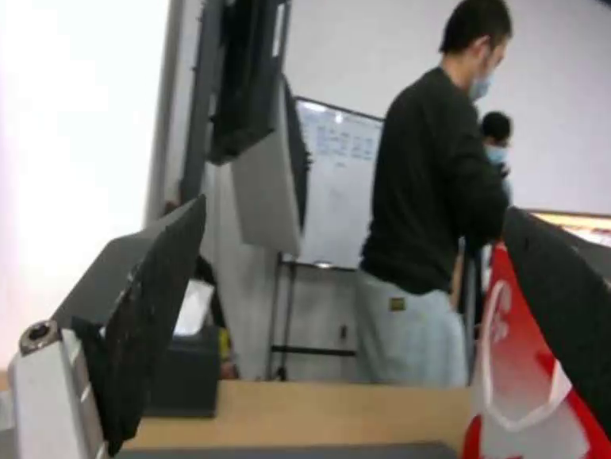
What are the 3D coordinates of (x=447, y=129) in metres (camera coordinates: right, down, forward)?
(0.459, -0.243, 1.219)

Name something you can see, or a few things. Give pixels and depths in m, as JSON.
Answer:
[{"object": "bag", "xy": [530, 378], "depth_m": 0.474}]

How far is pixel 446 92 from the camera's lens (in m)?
1.249

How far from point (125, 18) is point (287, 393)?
25.08 inches

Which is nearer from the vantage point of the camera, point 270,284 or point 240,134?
point 240,134

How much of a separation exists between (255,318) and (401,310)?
2.035 metres

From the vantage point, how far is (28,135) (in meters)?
0.706

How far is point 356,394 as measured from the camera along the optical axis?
0.854 meters

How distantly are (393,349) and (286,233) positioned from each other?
2.780 feet

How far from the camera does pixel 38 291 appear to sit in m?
0.718

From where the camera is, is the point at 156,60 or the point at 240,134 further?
the point at 240,134

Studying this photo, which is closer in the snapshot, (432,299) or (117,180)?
(117,180)

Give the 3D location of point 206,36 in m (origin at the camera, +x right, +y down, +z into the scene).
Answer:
(-0.231, -0.340, 0.910)

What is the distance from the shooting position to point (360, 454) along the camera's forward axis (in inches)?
23.87

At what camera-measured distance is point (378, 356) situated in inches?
52.37

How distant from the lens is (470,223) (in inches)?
47.80

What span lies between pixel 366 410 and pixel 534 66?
3.816 metres

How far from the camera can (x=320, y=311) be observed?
3.200m
